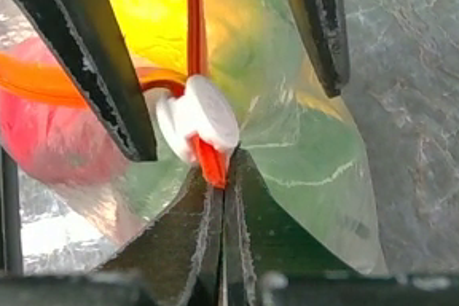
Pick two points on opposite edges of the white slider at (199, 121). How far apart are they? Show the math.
Physical span ~ 1.6 cm
Opposite edges: (167, 143), (228, 102)
Apparent span = sqrt((228 - 167)**2 + (143 - 102)**2) = 73 px
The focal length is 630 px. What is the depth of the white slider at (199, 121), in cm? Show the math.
Distance from the camera = focal length * physical span / apparent span = 630 * 1.6 / 73 = 13.8 cm
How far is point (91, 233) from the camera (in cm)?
38.1
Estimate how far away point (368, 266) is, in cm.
33.2
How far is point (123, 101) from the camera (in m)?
0.117
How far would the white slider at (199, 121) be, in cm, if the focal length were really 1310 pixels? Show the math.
Distance from the camera = focal length * physical span / apparent span = 1310 * 1.6 / 73 = 28.7 cm
